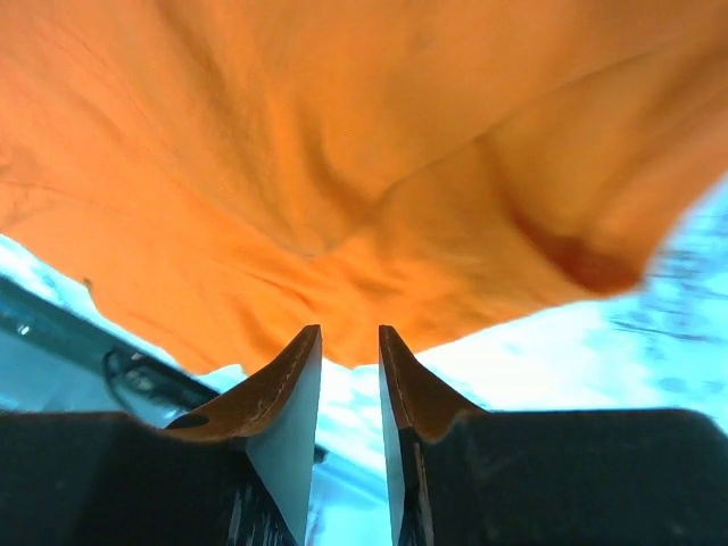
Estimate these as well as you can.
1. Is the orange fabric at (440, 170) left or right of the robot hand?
Right.
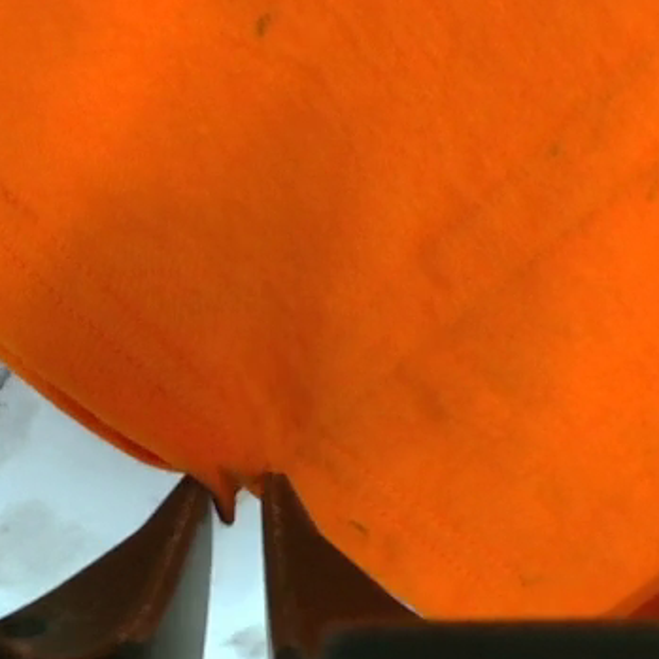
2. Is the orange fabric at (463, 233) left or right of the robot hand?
Right.
